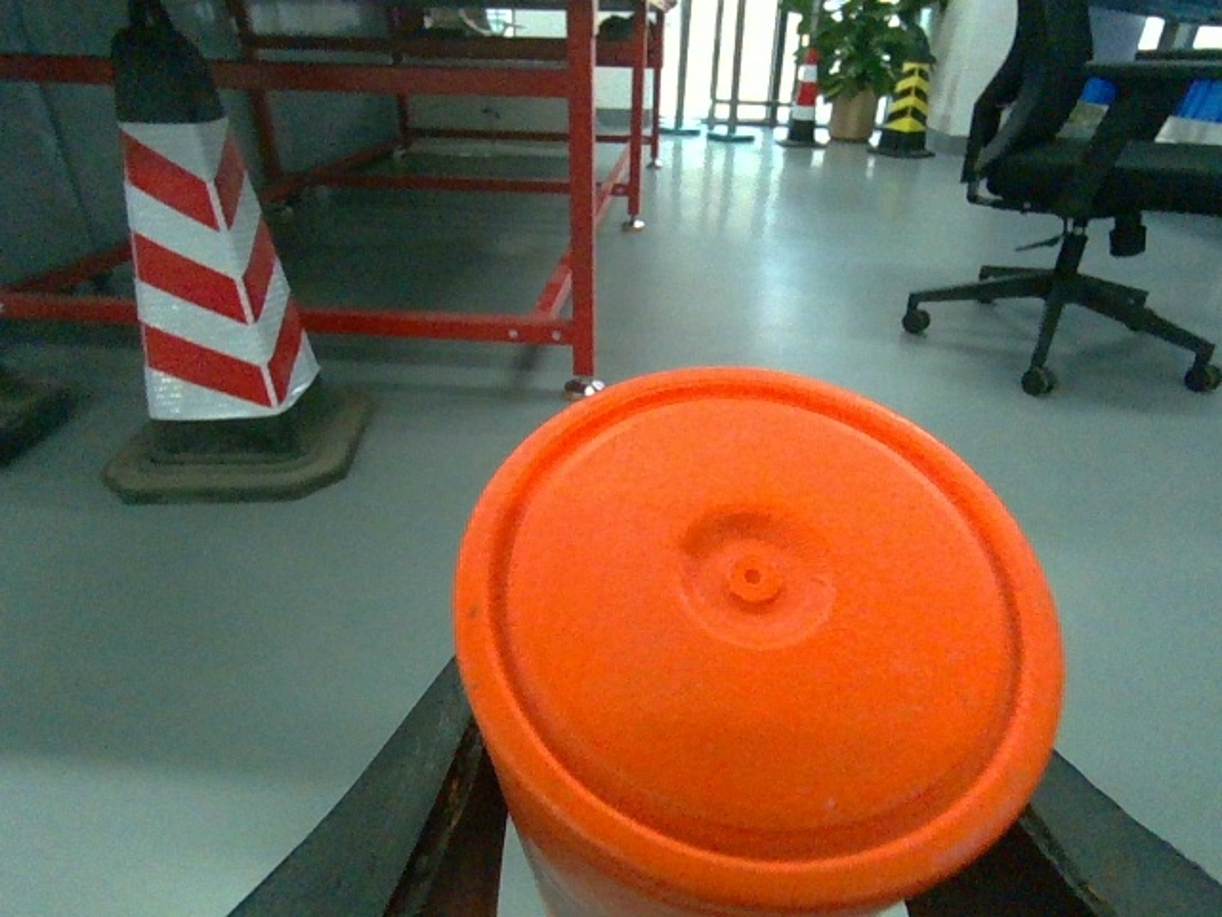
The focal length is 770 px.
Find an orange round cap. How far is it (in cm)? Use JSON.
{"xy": [757, 621], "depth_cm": 6.3}
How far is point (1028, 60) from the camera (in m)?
1.489
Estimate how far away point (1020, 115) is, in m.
1.510
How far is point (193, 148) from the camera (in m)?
1.018
